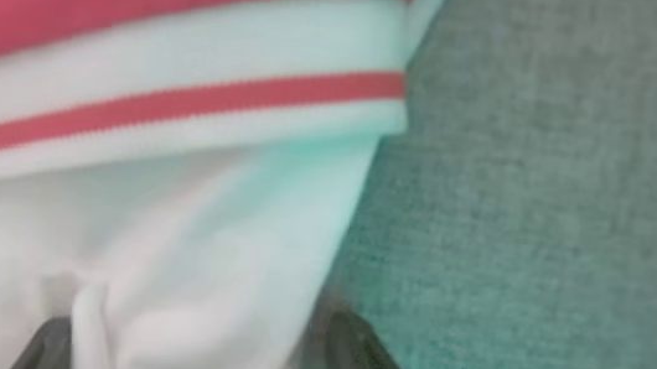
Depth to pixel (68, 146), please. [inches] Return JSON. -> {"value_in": 3.4}
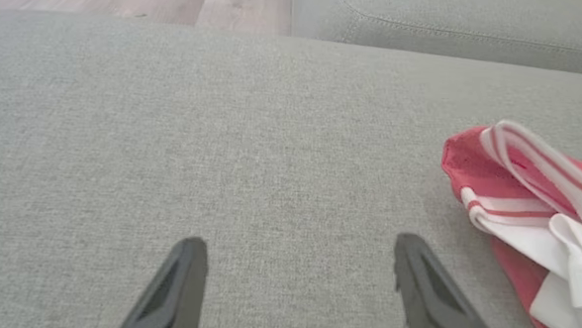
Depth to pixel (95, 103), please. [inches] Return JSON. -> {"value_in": 11.8}
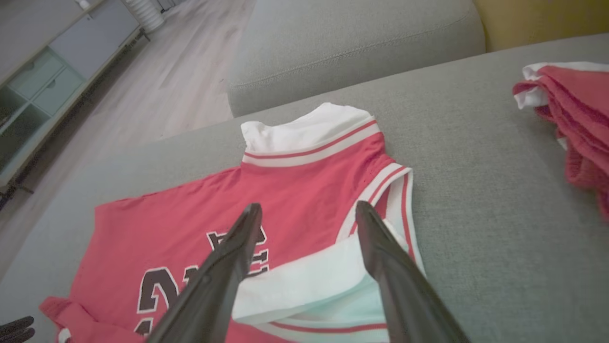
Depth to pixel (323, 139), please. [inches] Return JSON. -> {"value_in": 9.6}
